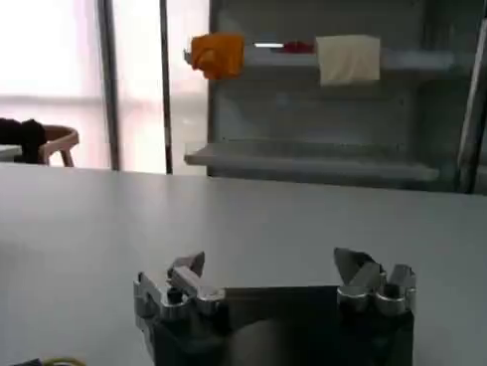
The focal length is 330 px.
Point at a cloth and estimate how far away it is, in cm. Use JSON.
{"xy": [347, 53], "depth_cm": 106.5}
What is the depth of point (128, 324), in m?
0.24
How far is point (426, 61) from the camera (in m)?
1.06
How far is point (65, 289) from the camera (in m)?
0.28
